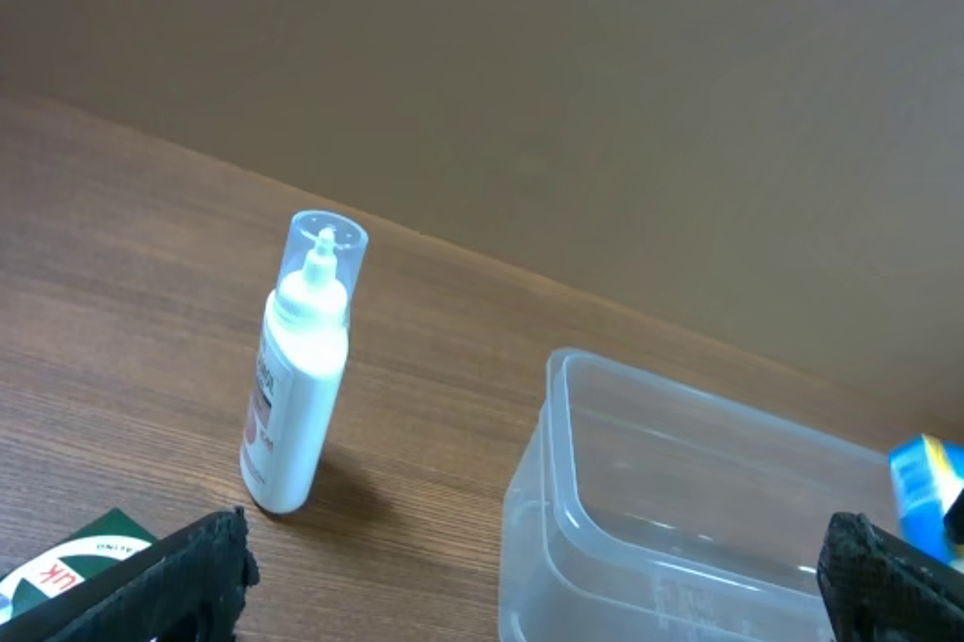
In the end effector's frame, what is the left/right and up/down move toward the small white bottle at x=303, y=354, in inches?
Left by 3.7 inches, down by 1.6 inches.
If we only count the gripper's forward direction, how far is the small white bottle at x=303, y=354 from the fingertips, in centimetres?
About 13.6 centimetres.
